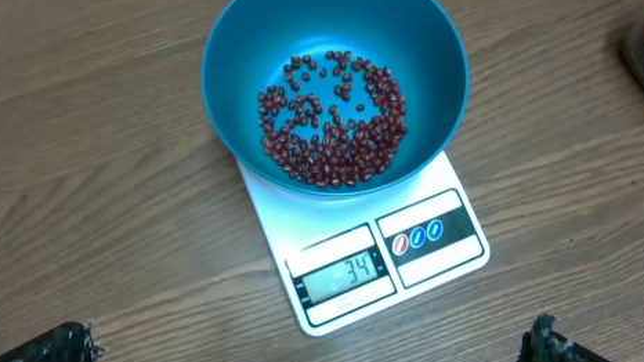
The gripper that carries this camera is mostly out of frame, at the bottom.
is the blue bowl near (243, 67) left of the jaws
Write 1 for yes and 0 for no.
1

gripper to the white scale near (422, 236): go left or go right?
Right!

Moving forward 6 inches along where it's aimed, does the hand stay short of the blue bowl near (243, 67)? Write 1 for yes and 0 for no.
1

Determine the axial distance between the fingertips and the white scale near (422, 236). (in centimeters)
I'd say 21.5 centimeters.

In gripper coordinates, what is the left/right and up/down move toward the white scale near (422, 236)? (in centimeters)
Go 8.2 centimeters right and 10.6 centimeters down.

